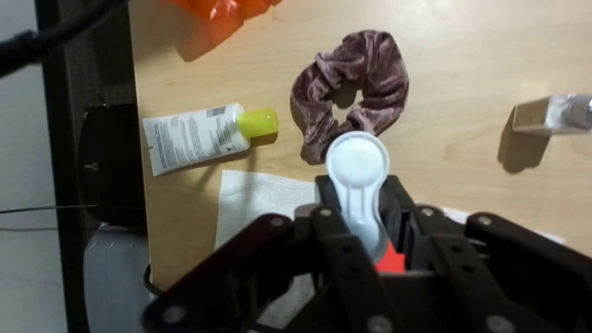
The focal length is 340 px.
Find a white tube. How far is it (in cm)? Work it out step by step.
Pixel: (192, 139)
Edge pixels: (207, 108), (217, 158)
Span in pixels = √((217 - 207)² + (158 - 108)²) = 51 px
Actual span ≈ 4.3 cm
Depth = focal length · actual span / span in pixels = 340 · 4.3 / 51 = 28.7 cm
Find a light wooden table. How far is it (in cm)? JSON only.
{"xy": [462, 60], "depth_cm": 27.3}
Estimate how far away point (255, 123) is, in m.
0.277
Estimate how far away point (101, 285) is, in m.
0.953
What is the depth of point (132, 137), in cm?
90.5
